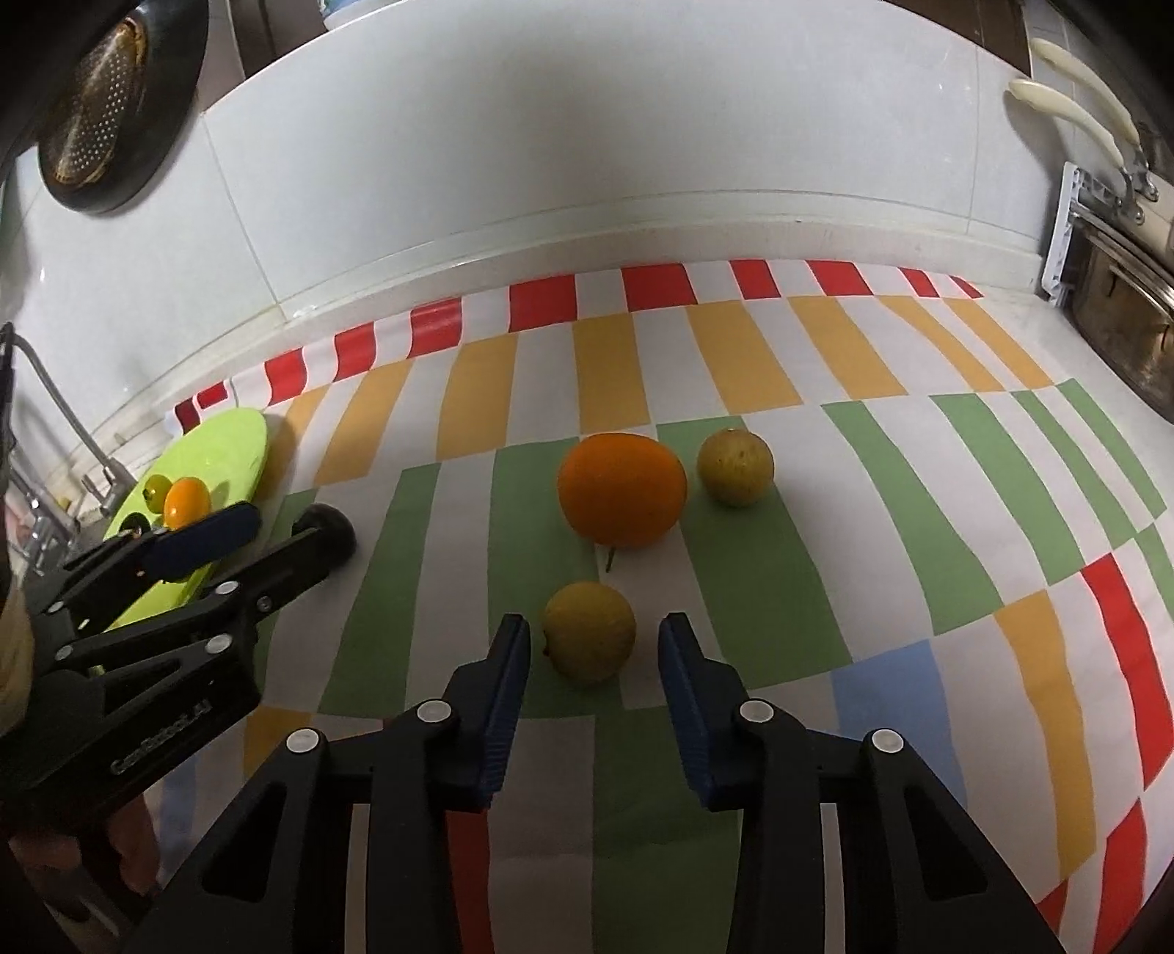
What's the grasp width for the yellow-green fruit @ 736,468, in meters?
About 0.027 meters.
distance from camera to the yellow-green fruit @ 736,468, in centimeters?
About 14.5 centimeters.
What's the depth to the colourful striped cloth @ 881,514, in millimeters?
About 144 millimeters.
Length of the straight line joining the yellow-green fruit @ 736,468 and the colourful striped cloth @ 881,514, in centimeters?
About 6.2 centimeters.
